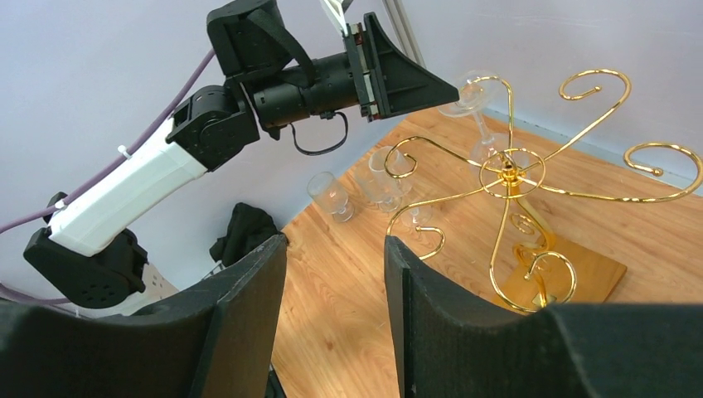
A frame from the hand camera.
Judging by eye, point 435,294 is 84 mm from the camera.
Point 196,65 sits 692 mm from the camera.
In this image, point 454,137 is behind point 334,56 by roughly 464 mm.
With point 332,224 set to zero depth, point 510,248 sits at -229 mm.
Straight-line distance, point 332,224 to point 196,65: 441 mm.
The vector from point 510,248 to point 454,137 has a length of 315 mm.
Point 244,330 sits 90 mm from the camera.
